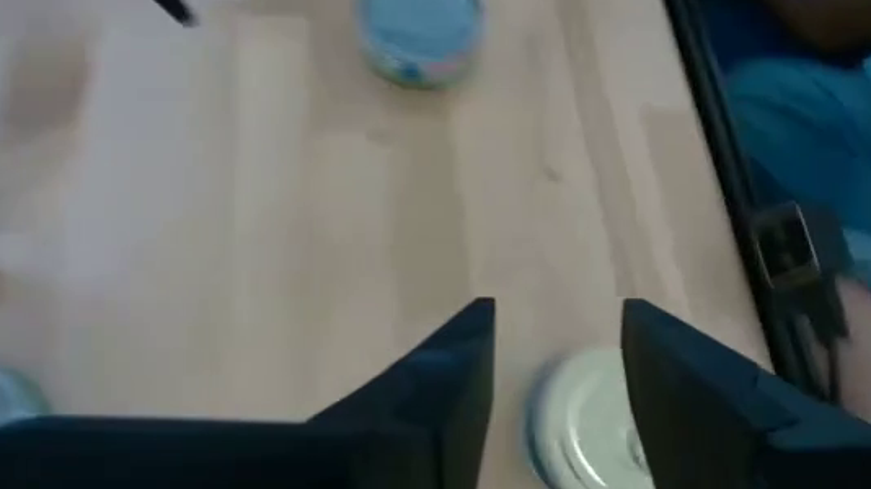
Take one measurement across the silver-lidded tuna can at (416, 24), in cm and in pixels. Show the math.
Real size ≈ 8.3 cm
Edge pixels: (358, 24), (481, 24)
Size in the image = 481 - 358 = 123 px
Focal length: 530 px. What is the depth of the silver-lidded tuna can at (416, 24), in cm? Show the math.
Depth = focal length × real size / size in the image = 530 × 8.3 / 123 = 35.8 cm
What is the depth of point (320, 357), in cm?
29.6
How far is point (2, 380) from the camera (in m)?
0.250
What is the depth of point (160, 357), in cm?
28.3
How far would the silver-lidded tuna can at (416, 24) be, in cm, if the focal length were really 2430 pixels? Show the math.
Depth = focal length × real size / size in the image = 2430 × 8.3 / 123 = 164.0 cm
